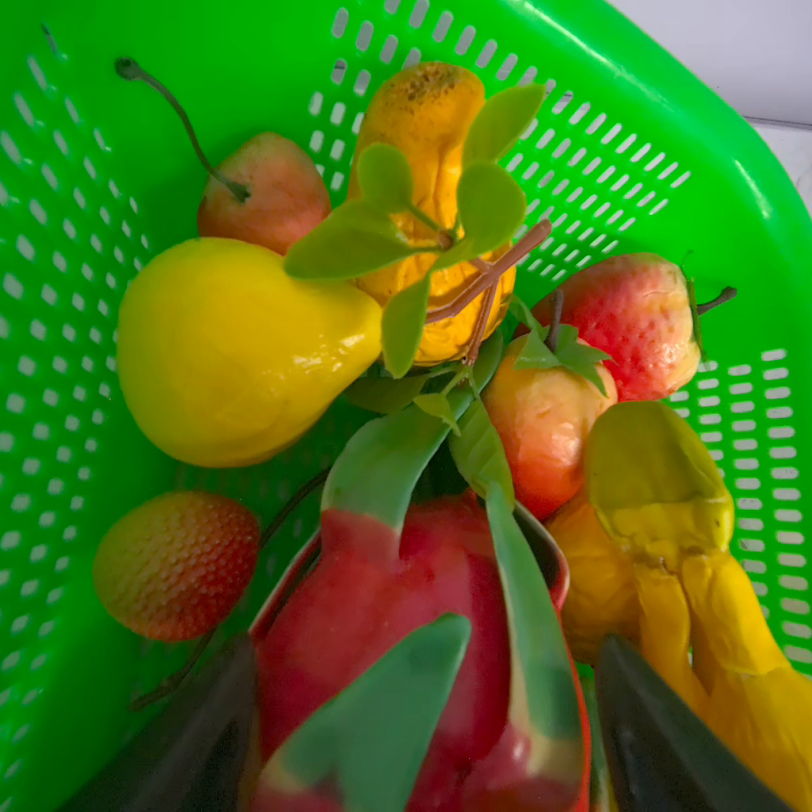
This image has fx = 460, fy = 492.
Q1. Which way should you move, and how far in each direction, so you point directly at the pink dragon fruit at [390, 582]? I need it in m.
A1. left by 0.01 / up by 0.01

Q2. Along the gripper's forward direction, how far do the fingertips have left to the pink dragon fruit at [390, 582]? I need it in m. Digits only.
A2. 0.01

